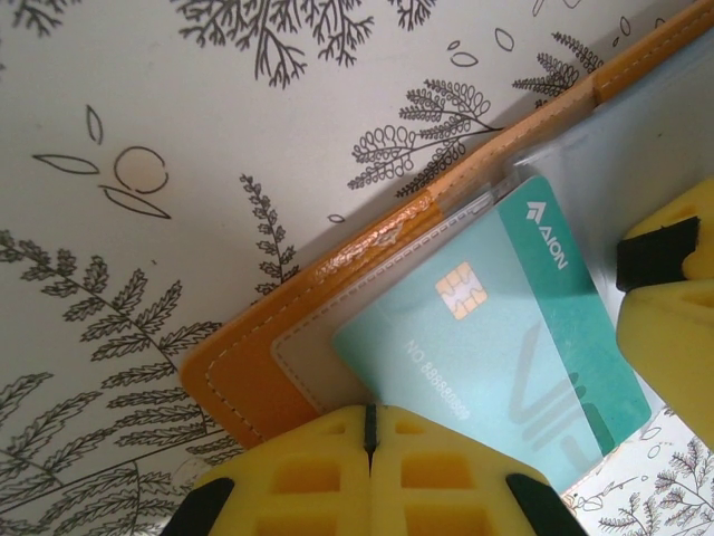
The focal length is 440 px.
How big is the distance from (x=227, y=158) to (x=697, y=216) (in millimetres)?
96

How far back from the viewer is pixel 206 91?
0.067 m

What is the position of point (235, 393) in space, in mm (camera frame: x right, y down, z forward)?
(-23, 23, 81)

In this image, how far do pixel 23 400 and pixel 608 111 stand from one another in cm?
12.4

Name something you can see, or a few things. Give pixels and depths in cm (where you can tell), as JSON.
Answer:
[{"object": "teal card", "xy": [491, 336], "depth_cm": 9.6}, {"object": "clear sleeve", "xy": [636, 146]}]

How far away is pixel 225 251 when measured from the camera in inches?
2.98

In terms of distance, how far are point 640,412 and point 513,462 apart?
80mm

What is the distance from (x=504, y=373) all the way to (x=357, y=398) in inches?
1.40

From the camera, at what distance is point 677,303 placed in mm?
75

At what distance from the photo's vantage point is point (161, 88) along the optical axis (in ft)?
0.212

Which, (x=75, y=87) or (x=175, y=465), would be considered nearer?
(x=75, y=87)

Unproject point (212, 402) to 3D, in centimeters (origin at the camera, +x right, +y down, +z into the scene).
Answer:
(-2.7, 2.5, 8.0)

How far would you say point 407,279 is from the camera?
8.5 cm

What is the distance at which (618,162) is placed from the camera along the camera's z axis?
99mm

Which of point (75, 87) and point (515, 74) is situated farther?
point (515, 74)

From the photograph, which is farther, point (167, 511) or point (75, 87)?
point (167, 511)

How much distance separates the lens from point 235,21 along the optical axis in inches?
2.60

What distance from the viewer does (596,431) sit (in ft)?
0.387
